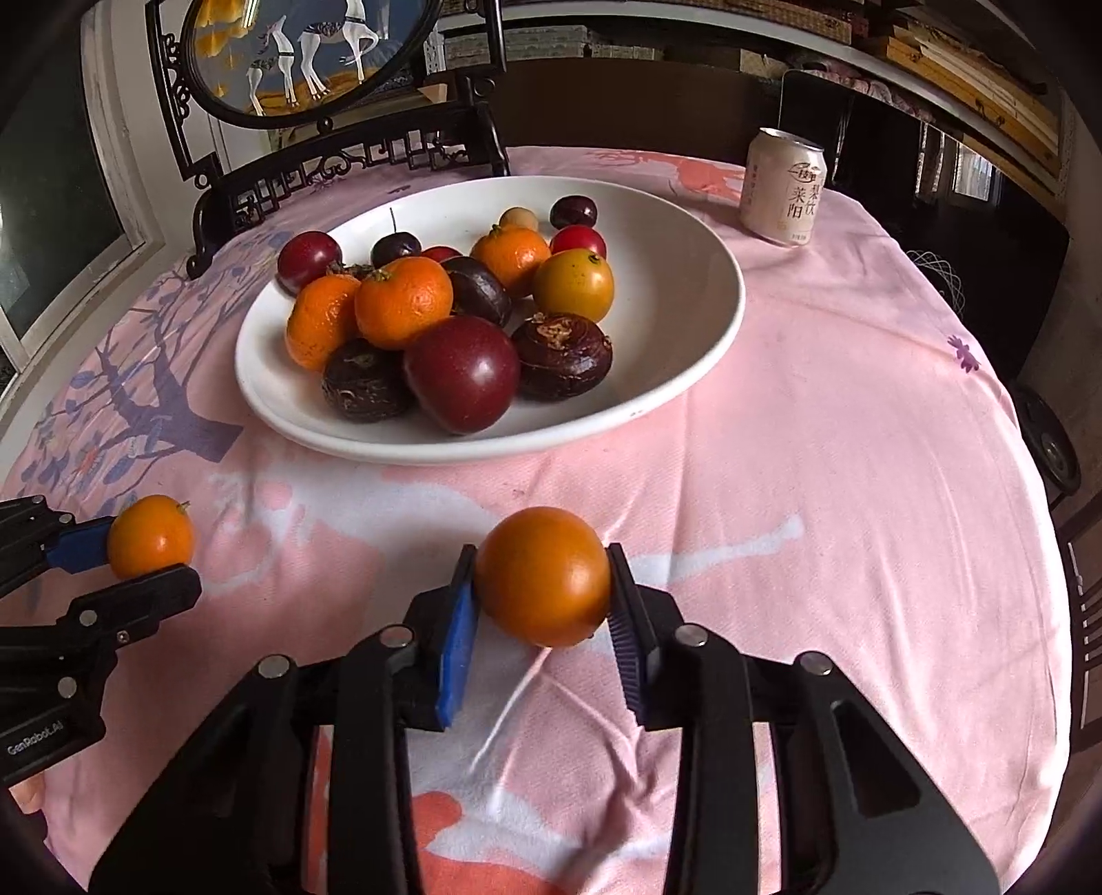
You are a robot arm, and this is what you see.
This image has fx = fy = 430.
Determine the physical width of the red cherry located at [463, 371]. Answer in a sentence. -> It's about 3.6 centimetres across.
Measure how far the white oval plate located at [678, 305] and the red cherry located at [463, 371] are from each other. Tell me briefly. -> 11.8 centimetres or so.
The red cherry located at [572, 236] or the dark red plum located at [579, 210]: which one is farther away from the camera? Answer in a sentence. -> It would be the dark red plum.
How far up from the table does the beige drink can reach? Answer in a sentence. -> It stands 7.5 centimetres high.
